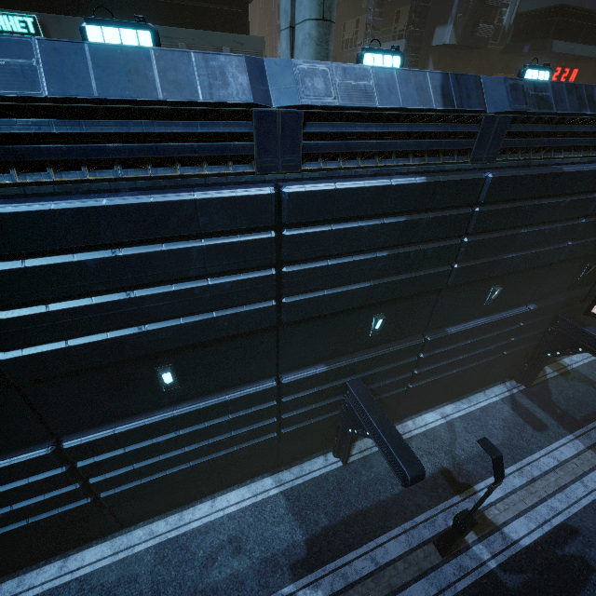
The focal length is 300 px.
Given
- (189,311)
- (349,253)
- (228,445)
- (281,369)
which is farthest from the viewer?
(228,445)

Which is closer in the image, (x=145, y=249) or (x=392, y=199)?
(x=145, y=249)

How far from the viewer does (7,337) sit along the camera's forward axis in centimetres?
568

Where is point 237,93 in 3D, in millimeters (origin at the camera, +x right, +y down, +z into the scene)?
(-1123, -3765, 5488)

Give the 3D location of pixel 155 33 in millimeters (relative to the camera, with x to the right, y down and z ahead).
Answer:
(-2720, -5074, 5707)

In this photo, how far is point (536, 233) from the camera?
10438mm

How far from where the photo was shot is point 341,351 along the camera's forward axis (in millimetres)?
10195

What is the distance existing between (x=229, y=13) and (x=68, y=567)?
2330 cm

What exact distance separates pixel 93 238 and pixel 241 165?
308cm

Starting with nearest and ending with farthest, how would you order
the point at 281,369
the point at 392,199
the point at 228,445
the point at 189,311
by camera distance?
the point at 189,311 < the point at 392,199 < the point at 281,369 < the point at 228,445

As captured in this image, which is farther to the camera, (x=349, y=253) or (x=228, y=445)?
(x=228, y=445)

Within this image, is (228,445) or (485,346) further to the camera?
(485,346)

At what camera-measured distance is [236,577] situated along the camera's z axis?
33.0 feet

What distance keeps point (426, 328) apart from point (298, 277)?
6589mm

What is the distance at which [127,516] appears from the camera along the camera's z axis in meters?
10.6

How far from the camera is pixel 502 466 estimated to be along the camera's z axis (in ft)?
26.7

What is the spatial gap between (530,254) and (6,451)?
17.0 m

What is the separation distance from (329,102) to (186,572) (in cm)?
1460

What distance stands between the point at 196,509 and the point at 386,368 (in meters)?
9.27

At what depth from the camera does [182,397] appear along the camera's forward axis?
28.0 feet

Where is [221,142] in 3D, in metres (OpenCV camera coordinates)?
(-1.47, -2.96, 5.69)

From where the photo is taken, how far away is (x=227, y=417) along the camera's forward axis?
9.52m

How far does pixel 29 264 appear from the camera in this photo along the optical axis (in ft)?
17.0
